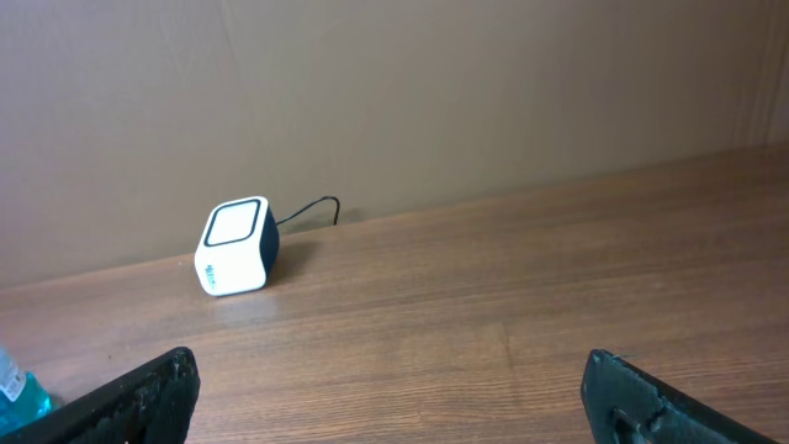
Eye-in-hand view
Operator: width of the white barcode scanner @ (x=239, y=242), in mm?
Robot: 108 millimeters.
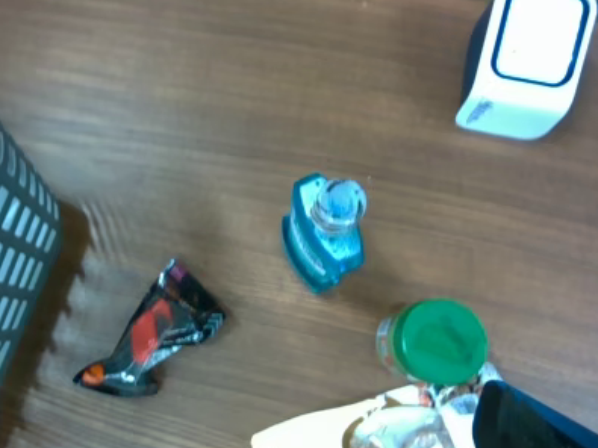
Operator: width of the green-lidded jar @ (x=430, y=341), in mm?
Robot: 63 millimeters.
